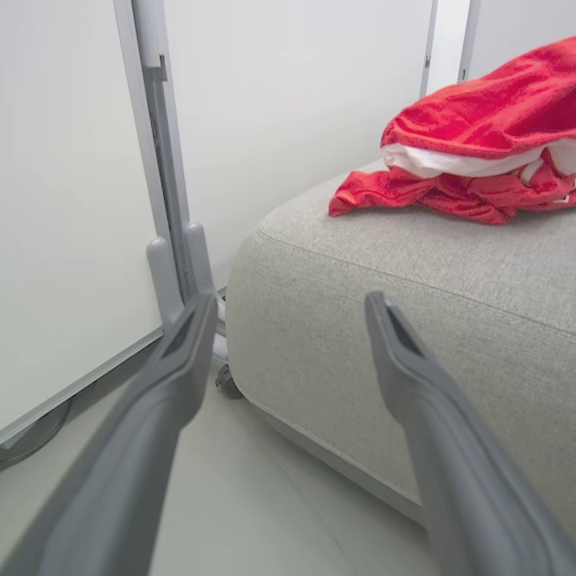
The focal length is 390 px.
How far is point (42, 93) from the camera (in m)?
0.44
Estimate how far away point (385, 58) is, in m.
1.07
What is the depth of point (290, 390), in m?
0.44
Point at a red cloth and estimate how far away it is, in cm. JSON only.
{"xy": [524, 114], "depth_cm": 32.5}
